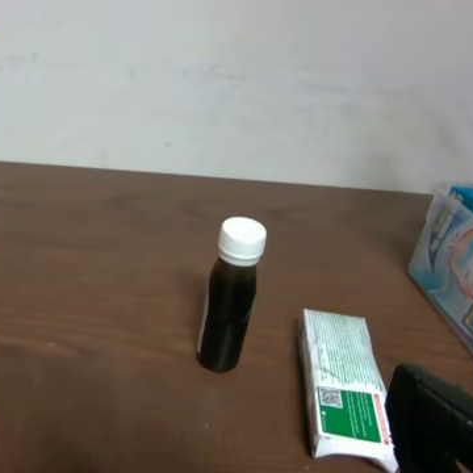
> Left of the end effector or right of it, where's the bottle at [230, 297]?
right
> For the box at [346, 384], what's the left/right correction for the gripper, in cm? Leave out the unit. Count right as positive.
11.1
> Along the approach direction, how far is the box at [346, 384] past the fingertips, in cm? Leave out the unit.
13.5
> What depth does the camera see the bottle at [230, 297] at, in cm? Leave out the unit.
28.3
